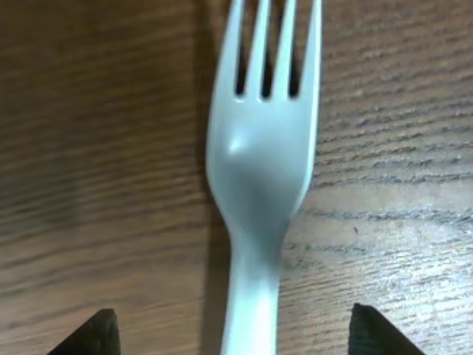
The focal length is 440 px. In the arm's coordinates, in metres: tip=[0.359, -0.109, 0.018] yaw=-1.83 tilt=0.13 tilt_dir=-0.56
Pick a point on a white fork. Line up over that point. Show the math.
White fork: pixel (260, 128)
Going straight down, the gripper lands at: (218, 269)
Gap right in the image ≈ 0.010 m
Gap up in the image ≈ 0.041 m
Image right, in the arm's axes = (cos(yaw), sin(yaw)) = (cos(-1.83), sin(-1.83)) = (-0.256, -0.967)
Image up, in the arm's axes = (-sin(yaw), cos(yaw)) = (0.967, -0.256)
Move = gap right × image right + gap up × image up = 0.010 × (-0.256, -0.967) + 0.041 × (0.967, -0.256) = (0.037, -0.020) m
Target = tip + move = (0.359, -0.109) + (0.037, -0.020) = (0.396, -0.129) m
Length of the move = √(0.037² + (-0.020)²) = 0.042 m
Lined up already (within 0.02 m)? 0.042 ≥ 0.02, so no
